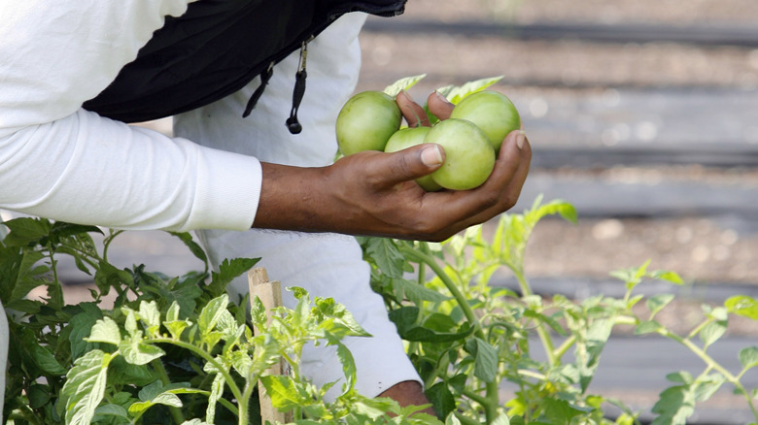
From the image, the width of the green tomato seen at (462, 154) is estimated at 5.6 centimetres.
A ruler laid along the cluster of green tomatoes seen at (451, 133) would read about 14.6 centimetres.
